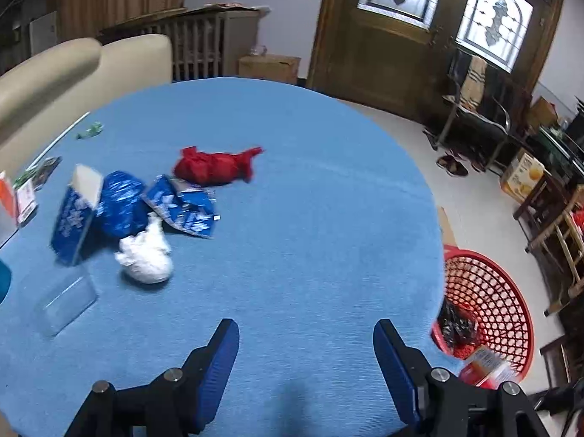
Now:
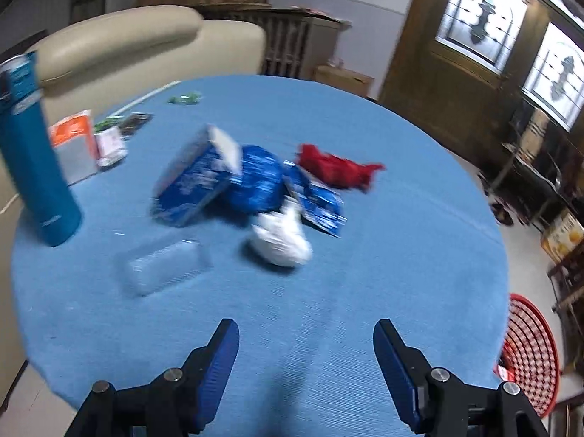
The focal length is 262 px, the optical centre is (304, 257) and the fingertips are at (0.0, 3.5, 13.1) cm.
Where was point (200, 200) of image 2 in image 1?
[79, 239]
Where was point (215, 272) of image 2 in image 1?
[103, 302]
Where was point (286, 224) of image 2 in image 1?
[148, 242]
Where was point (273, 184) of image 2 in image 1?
[132, 206]
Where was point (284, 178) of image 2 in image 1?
[143, 196]
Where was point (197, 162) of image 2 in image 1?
[65, 206]
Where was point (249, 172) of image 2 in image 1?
[107, 201]
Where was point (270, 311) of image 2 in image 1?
[146, 330]
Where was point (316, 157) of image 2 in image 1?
[188, 160]
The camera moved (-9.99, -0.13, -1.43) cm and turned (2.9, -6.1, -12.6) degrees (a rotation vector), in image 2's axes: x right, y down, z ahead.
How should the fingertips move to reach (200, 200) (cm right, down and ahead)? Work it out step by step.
Same point in image 1: (79, 239)
Lens distortion: too large to triangulate
Estimated depth ≈ 22.9 cm
Right of the camera ≈ -9.8 cm
Down from the camera ≈ -5.3 cm
Offset = (right, down, depth) − fingertips = (-9.8, -5.3, 22.9) − (0.0, 3.5, 13.1) = (-9.8, -8.8, 9.8) cm
Between the fingers? no
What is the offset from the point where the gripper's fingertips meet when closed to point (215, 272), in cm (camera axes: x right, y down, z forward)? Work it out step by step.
Same point in image 1: (103, 302)
Lens distortion: too large to triangulate
Estimated depth ≈ 22.9 cm
Right of the camera ≈ -8.1 cm
Down from the camera ≈ 1.4 cm
Offset = (right, down, depth) − fingertips = (-8.1, 1.4, 22.9) − (0.0, 3.5, 13.1) = (-8.1, -2.1, 9.8) cm
Between the fingers? no
